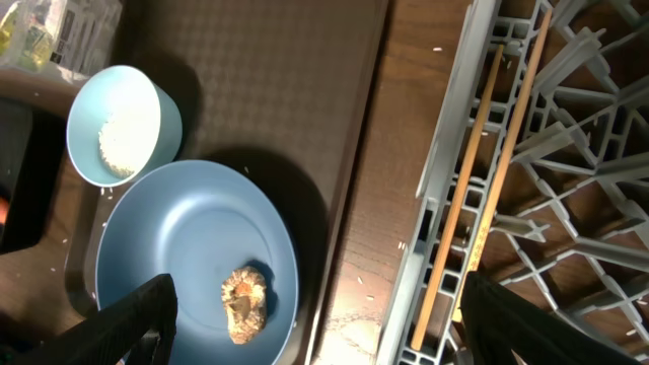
Question: Should the jaws be shifted right to match up with the light-blue cup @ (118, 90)?
Answer: no

Question: What lateral offset separates the blue plate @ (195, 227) from the gripper's fingertips in m?
Answer: left 0.127

Question: How much farther forward along the approach axis is the blue plate than the fingertips in m?
Answer: 0.206

Question: Camera-to-light-blue cup range in m?
Answer: 0.345

Question: How far do you have to raise or lower the gripper, in its own frame, to point straight at the light-blue cup in m?
Answer: up 0.015

